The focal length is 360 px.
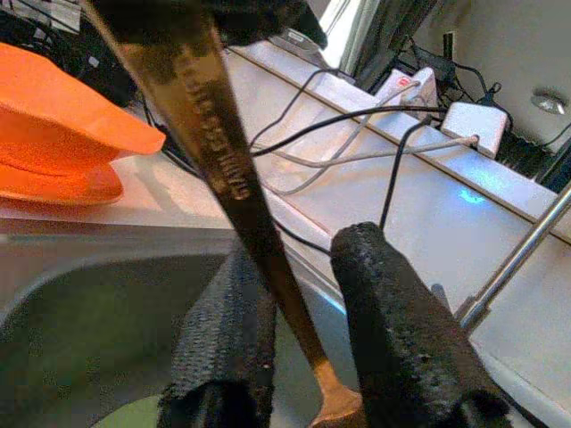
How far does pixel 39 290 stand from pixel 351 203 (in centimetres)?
40.0

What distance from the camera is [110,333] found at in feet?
0.900

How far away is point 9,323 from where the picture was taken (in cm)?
16.8

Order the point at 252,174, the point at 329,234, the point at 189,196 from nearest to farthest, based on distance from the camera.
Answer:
the point at 252,174 < the point at 189,196 < the point at 329,234

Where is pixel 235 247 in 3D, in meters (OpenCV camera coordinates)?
(-0.012, 0.009, 0.085)

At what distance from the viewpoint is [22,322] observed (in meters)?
0.181

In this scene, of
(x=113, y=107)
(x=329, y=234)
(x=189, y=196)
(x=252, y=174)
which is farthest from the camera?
(x=329, y=234)

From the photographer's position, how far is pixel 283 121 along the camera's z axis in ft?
1.869

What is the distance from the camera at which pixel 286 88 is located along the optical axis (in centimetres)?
57.3

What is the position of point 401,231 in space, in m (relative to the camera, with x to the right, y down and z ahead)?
(0.159, 0.028, 0.486)

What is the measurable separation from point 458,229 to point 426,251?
4.9 centimetres

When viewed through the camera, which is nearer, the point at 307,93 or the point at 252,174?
the point at 252,174

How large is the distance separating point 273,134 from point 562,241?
408 mm

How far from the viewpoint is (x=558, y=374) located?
0.406m

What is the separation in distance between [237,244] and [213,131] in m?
0.040

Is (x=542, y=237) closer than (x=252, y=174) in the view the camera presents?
No

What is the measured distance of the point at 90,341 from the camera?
0.258 metres

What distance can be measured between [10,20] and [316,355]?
59.6cm

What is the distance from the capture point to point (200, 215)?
418 millimetres

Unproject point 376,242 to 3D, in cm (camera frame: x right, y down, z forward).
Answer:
(2.3, 0.8, 8.8)

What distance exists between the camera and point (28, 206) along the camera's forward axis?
0.244m

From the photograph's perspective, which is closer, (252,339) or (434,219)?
(252,339)

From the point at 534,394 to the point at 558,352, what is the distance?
55mm
